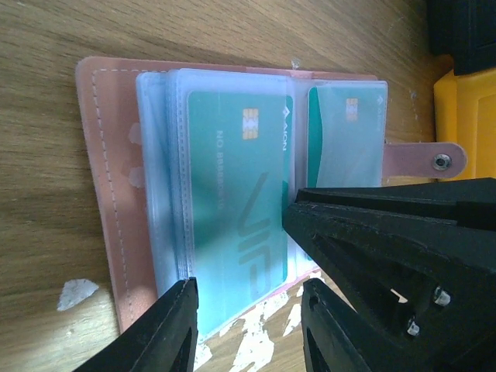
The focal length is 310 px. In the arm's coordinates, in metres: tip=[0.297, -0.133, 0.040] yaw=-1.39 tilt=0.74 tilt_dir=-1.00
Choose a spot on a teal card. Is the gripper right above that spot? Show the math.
Teal card: pixel (233, 201)
Spot straight below the gripper: (212, 275)
Error right in the picture: about 0.010 m
Error up in the picture: about 0.027 m
Picture right, in the arm's axes = (cos(yaw), sin(yaw)) = (cos(-1.39), sin(-1.39)) = (0.180, -0.984)
Picture up, in the arm's axes = (-sin(yaw), cos(yaw)) = (0.984, 0.180)
Move = error right * picture right + error up * picture up = 0.010 * (0.180, -0.984) + 0.027 * (0.984, 0.180) = (0.028, -0.005) m
New position = tip + move = (0.297, -0.133) + (0.028, -0.005) = (0.325, -0.138) m
Distance to move = sqrt(0.028^2 + (-0.005)^2) = 0.028 m
Lined up (within 0.02 m)? 0.028 >= 0.02, so no
